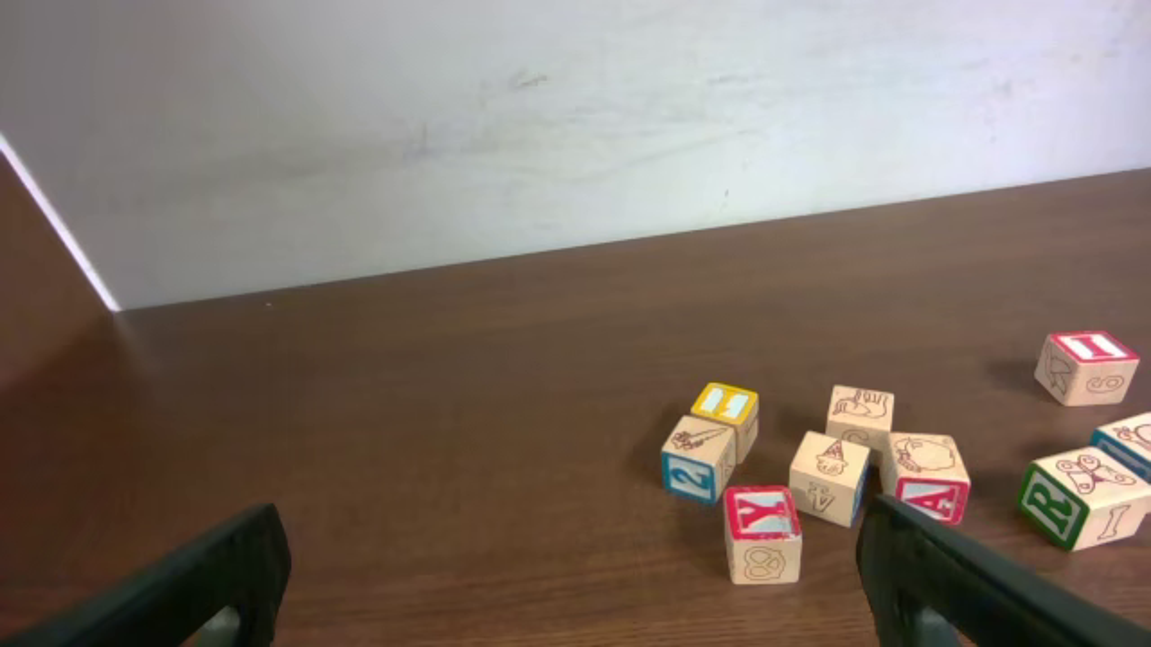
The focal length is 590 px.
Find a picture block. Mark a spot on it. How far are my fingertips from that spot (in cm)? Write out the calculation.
Where the fingertips would meet: at (572, 531), depth ≈ 9.5 cm
Picture block: at (1085, 371), depth ≈ 31.3 cm
Ahead = object depth − fingertip depth = 31.3 − 9.5 = 21.8 cm
Right of the fingertips ≈ 27.6 cm
Down from the fingertips ≈ -0.9 cm
Total distance = √(ahead² + right² + down²) = √(21.8² + 27.6² + (-0.9)²) = 35.2 cm
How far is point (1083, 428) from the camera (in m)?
0.312
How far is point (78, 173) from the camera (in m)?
0.585
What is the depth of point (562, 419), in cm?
38.4
